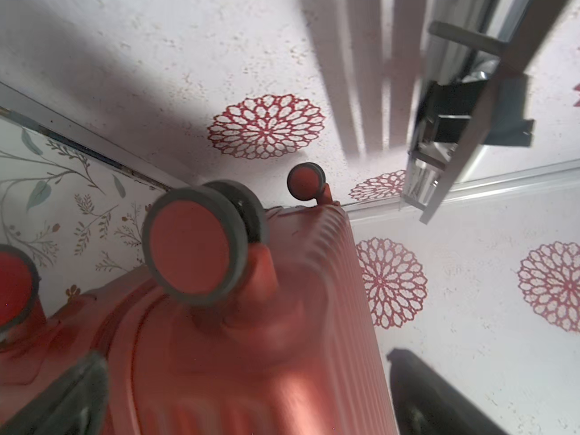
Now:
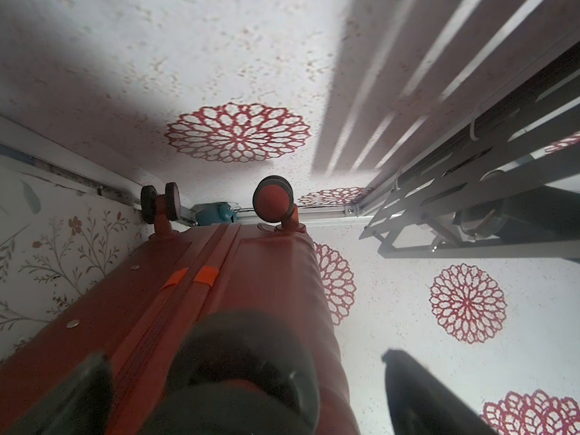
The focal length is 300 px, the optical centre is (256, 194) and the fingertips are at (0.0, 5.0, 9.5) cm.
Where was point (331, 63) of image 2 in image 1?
[308, 46]
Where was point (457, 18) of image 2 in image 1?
out of view
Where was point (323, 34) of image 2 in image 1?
[291, 25]
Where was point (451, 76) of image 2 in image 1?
[418, 31]
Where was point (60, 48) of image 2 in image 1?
[127, 79]
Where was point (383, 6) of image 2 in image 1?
out of view
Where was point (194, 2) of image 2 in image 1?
[196, 26]
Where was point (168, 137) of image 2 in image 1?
[211, 140]
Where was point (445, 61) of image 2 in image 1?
[401, 20]
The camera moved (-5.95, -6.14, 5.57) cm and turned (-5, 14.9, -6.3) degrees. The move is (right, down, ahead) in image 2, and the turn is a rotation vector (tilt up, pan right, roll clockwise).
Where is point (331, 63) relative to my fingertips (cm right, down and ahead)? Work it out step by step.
In image 1: (308, 46)
Lens distortion: small
With the camera's turn undone = (308, 46) rotated by (5, -14.9, 6.3) degrees = (248, 18)
Shift in x = 248 - 331 = -83 px
Pixels from centre = 248 - 256 = -8 px
Depth = (focal length × move right - pixels from centre × move ahead) / shift = (300 × (-5.95) - (-8) × 5.57) / (-83) = (-1785 - (-44.56)) / (-83) = -1740.44 / (-83) = 21.0 cm
Right of the camera ≈ 5.3 cm
Down from the camera ≈ -8.7 cm
Offset = (right, down, depth) - fingertips = (5.3, -8.7, 21.0) - (0.0, 5.0, 9.5) = (5.3, -13.7, 11.5) cm
Is that point where the fingertips would close? no
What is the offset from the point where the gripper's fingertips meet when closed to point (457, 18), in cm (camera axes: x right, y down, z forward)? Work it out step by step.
In image 1: out of view, so can't triangulate
Estimated depth ≈ 16.6 cm
Right of the camera ≈ 11.2 cm
Down from the camera ≈ -9.2 cm
Offset = (right, down, depth) - fingertips = (11.2, -9.2, 16.6) - (0.0, 5.0, 9.5) = (11.2, -14.2, 7.1) cm
Is that point where the fingertips would close? no
